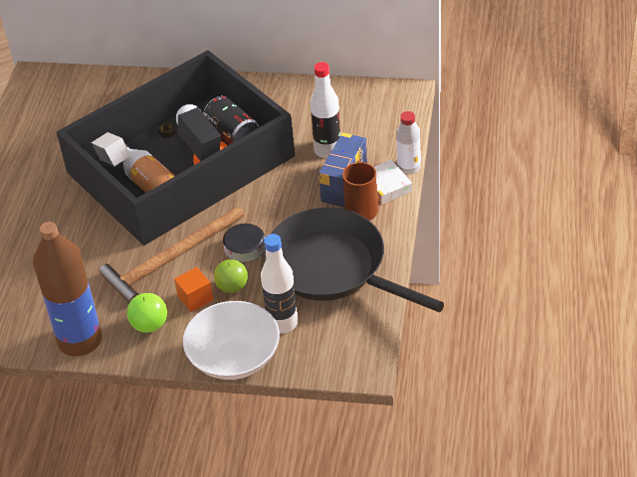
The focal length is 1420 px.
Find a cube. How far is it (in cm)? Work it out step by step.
Pixel: (193, 289)
Endpoints: (185, 272), (202, 305)
Size in pixels = sqrt((202 - 185)**2 + (305 - 272)**2) = 37 px
True size ~ 7.2 cm
Depth = focal length * true size / size in pixels = 1420 * 7.2 / 37 = 276.3 cm
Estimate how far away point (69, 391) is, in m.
3.568
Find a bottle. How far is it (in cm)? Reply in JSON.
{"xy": [408, 144], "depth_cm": 296.4}
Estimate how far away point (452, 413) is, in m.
3.447
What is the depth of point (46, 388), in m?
3.579
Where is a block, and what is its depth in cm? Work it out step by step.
Pixel: (198, 133)
Endpoints: (182, 113), (214, 153)
Size in pixels = sqrt((214 - 182)**2 + (153 - 113)**2) = 51 px
True size ~ 10.7 cm
Depth = focal length * true size / size in pixels = 1420 * 10.7 / 51 = 297.9 cm
